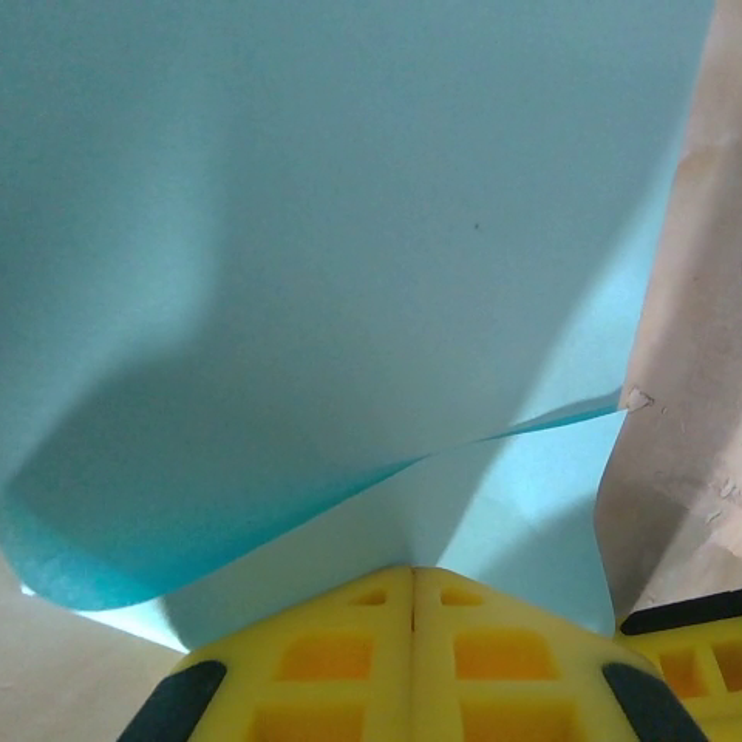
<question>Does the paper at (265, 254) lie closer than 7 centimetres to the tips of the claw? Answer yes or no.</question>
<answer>yes</answer>
